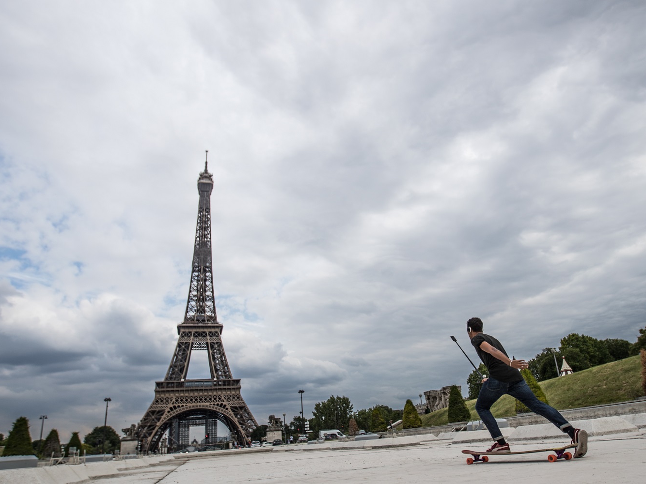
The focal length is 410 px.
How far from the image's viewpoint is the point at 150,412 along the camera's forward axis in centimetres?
5342

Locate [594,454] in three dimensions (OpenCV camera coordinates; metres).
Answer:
(3.07, 2.41, 4.68)

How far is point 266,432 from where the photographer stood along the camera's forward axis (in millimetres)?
65197

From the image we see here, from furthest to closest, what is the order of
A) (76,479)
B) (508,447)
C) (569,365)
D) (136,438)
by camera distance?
(569,365) > (136,438) > (76,479) > (508,447)

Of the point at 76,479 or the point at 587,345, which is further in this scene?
the point at 587,345

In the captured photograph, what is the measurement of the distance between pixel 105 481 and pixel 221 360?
56510mm

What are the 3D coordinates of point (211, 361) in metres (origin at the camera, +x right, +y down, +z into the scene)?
(-16.84, 18.04, 61.63)

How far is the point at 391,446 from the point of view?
15073 millimetres

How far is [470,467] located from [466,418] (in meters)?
31.7

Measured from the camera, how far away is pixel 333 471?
5.85 meters

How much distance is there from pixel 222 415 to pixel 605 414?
168 feet

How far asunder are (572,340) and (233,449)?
65054 millimetres

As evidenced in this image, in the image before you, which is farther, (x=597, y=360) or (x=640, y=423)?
(x=597, y=360)

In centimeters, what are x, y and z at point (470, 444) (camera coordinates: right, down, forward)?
(383, 528, 1070)

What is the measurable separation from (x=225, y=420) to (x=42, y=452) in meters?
21.9

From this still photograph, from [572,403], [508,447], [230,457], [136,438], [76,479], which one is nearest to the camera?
[508,447]

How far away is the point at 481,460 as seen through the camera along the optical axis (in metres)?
4.88

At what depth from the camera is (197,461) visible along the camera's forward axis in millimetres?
19946

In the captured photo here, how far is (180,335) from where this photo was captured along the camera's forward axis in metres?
62.1

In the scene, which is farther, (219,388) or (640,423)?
(219,388)

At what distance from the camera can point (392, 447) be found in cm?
1474

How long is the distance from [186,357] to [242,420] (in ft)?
41.3

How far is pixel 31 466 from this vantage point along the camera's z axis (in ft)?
47.2
